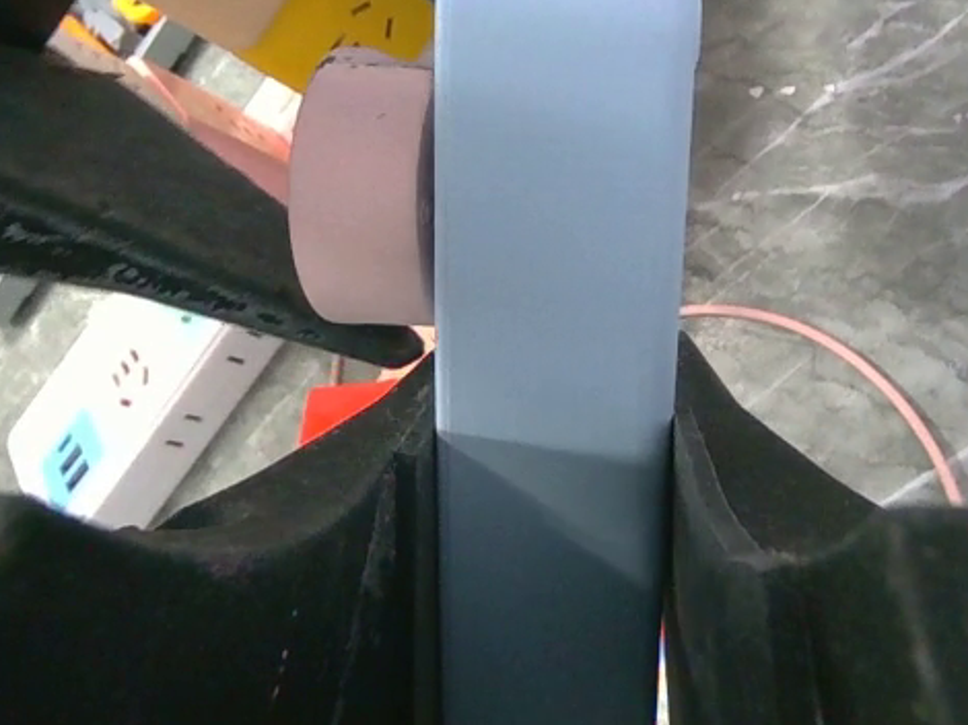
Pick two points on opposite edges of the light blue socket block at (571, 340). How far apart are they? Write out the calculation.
True size: about 2.6 cm
Opposite edges: (439, 340), (676, 340)
Size in pixels = 676 - 439 = 237 px
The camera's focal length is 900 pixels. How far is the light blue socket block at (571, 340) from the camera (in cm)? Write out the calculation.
Depth = focal length * true size / size in pixels = 900 * 2.6 / 237 = 9.9 cm
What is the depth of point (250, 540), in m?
0.063
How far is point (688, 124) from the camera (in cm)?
9.5
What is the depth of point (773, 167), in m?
0.272
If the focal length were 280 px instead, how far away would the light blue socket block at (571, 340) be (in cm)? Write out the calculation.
Depth = focal length * true size / size in pixels = 280 * 2.6 / 237 = 3.1 cm
